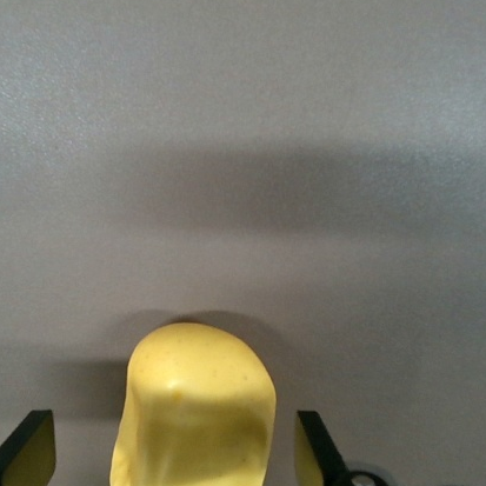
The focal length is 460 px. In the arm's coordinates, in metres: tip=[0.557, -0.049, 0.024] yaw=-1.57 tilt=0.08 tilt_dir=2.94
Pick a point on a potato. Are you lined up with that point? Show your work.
Potato: pixel (195, 433)
Going straight down, the gripper lands at: (175, 444)
Gap right in the image ≈ 0.009 m
Gap up in the image ≈ 0.017 m
Image right, in the arm's axes = (cos(yaw), sin(yaw)) = (cos(-1.57), sin(-1.57)) = (0.001, -1.000)
Image up, in the arm's axes = (-sin(yaw), cos(yaw)) = (1.000, 0.001)
Move = gap right · image right + gap up · image up = 0.009 · (0.001, -1.000) + 0.017 · (1.000, 0.001) = (0.017, -0.009) m
Goal = tip + move = (0.557, -0.049) + (0.017, -0.009) = (0.574, -0.058) m
Distance to move = √(0.017² + (-0.009)²) = 0.019 m
Lined up (within 0.02 m)? 0.019 < 0.02, so yes
